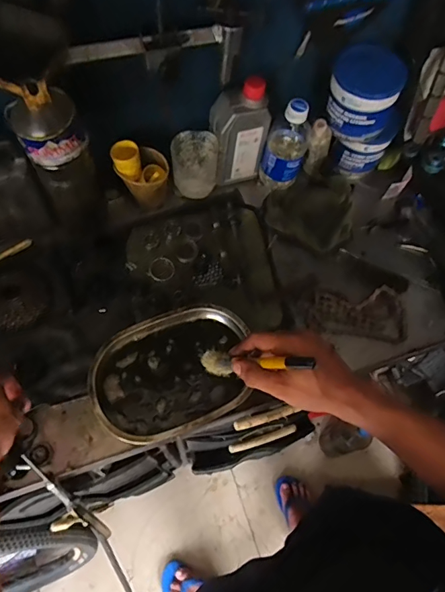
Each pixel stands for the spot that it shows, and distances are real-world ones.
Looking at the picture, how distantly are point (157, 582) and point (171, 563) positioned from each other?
63mm

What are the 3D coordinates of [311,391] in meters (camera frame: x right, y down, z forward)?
(0.093, 0.100, 0.459)

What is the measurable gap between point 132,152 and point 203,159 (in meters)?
0.132

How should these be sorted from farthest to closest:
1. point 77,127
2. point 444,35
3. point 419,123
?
1. point 419,123
2. point 444,35
3. point 77,127

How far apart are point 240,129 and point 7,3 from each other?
12.47 inches

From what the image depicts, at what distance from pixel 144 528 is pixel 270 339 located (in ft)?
3.525

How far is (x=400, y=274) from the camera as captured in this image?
2.281 feet

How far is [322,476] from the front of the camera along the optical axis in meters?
1.348

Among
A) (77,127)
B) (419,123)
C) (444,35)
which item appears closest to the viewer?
(77,127)

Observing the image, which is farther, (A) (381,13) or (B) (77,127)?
(A) (381,13)

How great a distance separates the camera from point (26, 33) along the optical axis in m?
0.441

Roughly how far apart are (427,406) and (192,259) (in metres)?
1.019

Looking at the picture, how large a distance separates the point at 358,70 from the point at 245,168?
0.705 ft

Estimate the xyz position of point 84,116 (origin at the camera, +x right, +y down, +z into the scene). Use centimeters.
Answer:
(-19.9, -25.9, 63.2)

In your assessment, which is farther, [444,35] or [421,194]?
[421,194]

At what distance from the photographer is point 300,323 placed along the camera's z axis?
2.116ft

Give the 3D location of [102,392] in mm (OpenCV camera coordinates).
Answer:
(-155, 126, 568)

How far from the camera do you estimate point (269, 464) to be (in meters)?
1.361

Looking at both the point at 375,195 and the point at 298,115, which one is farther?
the point at 375,195

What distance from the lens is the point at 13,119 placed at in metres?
0.496

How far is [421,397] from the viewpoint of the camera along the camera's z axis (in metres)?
1.342

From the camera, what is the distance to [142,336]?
1.999 feet

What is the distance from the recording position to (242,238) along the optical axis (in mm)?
695
